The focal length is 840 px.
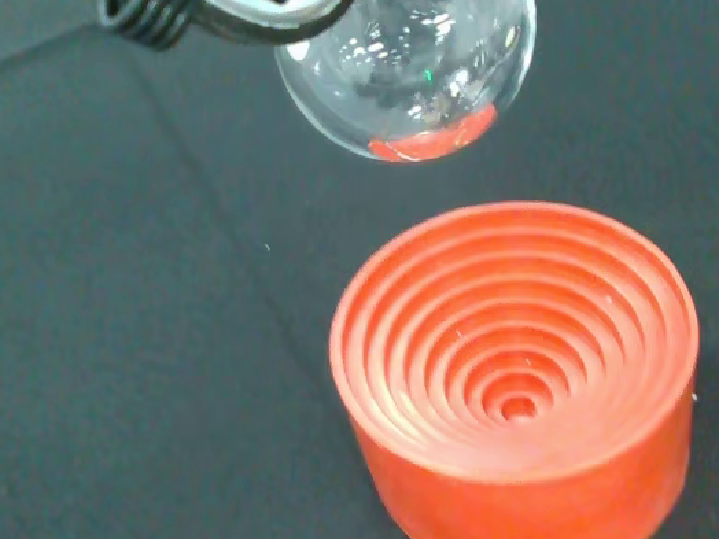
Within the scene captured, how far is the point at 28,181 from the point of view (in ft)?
1.280

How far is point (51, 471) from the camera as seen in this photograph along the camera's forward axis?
27.9 cm

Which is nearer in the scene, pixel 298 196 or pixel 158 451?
pixel 158 451

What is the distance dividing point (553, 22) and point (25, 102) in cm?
27.0

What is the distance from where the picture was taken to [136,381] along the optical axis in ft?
0.981

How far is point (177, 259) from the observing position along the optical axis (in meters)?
0.339

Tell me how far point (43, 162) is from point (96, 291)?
9.9 cm

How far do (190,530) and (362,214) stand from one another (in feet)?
0.464

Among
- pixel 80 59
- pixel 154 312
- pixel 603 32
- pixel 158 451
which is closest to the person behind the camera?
pixel 158 451

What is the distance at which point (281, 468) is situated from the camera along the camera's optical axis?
266 millimetres

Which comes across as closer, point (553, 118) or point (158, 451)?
point (158, 451)

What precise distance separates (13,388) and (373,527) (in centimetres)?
14.6

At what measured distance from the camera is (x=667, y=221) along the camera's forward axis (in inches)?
12.21

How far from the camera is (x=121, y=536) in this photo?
0.848 feet

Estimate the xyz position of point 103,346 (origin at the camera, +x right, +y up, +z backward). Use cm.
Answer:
(-9.5, -2.9, -31.3)

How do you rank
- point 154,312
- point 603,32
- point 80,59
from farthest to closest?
1. point 80,59
2. point 603,32
3. point 154,312

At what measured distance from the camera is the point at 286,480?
0.862 feet

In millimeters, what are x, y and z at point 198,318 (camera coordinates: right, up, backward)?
(-61, -19, -315)

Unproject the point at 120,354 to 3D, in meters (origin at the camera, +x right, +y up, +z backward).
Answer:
(-0.088, -0.031, -0.309)

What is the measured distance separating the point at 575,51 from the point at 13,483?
29.5cm

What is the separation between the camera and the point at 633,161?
33.4 centimetres

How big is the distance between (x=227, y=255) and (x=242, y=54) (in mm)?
148

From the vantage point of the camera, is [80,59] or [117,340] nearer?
[117,340]
